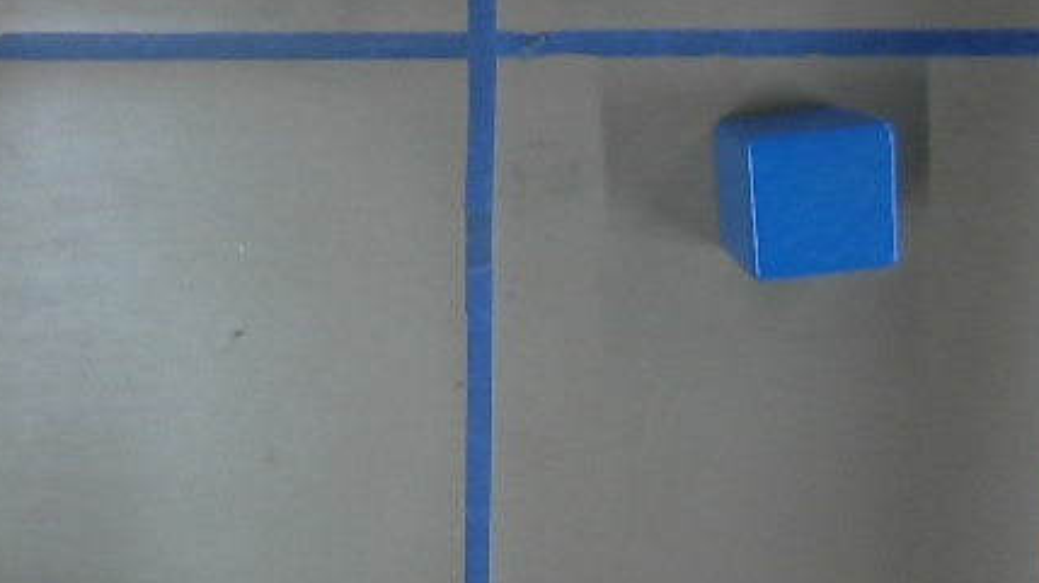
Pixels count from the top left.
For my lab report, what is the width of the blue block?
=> 6.0 cm
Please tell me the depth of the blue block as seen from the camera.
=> 37.2 cm
